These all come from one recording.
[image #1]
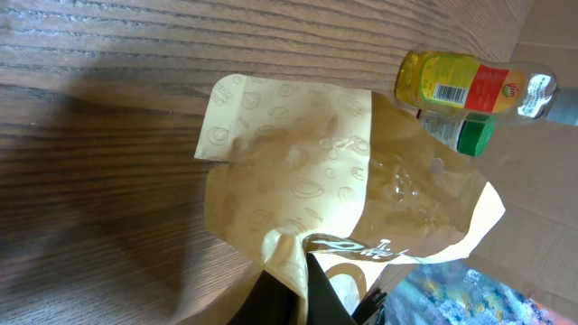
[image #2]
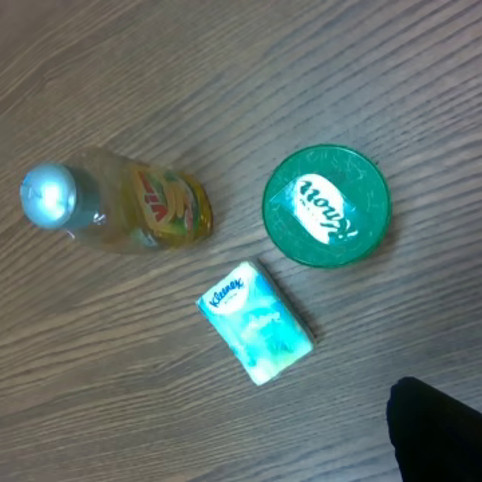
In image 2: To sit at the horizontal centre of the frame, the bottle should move right.
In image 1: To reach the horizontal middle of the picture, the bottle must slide left.
